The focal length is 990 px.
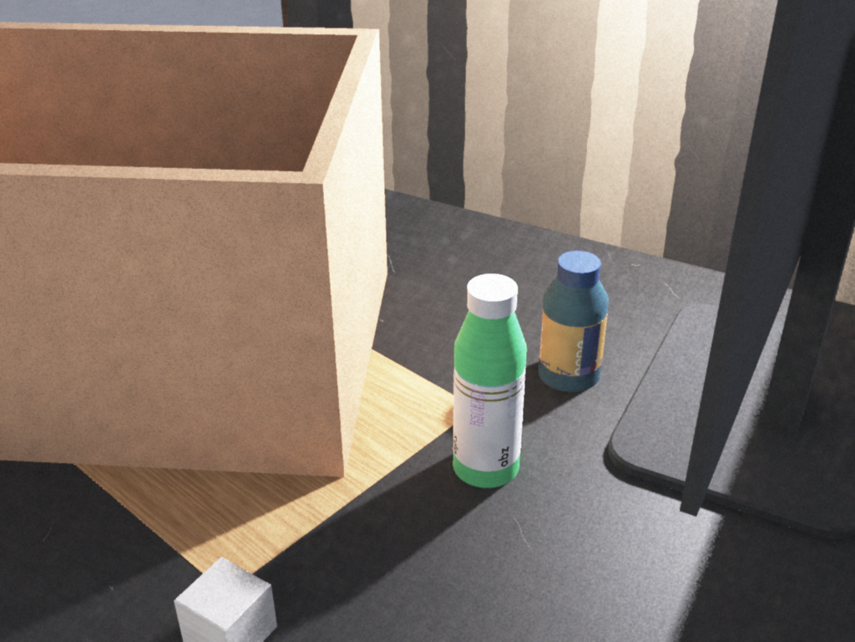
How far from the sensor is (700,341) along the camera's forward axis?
0.78 metres

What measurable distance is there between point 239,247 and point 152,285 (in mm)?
63

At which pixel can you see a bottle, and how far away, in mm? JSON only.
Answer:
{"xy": [488, 384], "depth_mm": 615}

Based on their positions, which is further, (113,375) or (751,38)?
(751,38)

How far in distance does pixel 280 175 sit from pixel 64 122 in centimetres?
34.2

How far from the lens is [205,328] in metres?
0.61

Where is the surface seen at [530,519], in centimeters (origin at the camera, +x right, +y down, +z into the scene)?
(6.6, 12.8, 64.0)

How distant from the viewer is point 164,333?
0.61m

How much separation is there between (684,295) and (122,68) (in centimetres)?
49.8

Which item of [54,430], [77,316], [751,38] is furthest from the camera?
[751,38]

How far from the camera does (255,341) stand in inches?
24.15

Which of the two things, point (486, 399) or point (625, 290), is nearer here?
point (486, 399)

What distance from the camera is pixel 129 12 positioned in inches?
150.63

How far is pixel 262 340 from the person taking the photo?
0.61 metres

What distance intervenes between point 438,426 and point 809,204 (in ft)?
0.95

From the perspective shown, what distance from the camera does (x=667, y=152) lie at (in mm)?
1102

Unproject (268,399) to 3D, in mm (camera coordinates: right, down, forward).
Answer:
(-102, 51, 639)

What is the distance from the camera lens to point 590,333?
719 millimetres
